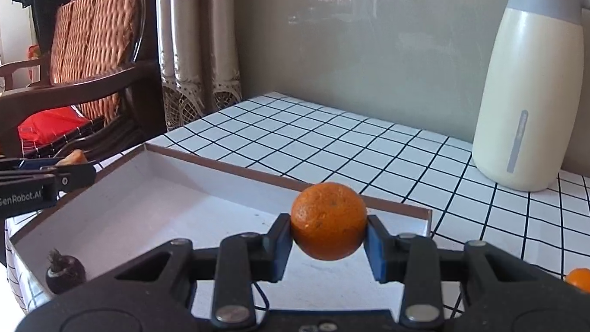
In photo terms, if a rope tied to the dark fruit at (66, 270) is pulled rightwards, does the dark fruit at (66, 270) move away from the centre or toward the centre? Toward the centre.
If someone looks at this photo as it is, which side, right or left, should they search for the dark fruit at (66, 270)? Left.
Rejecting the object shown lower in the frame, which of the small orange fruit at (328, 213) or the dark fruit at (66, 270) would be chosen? The small orange fruit.
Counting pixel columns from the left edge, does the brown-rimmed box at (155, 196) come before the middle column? Yes.
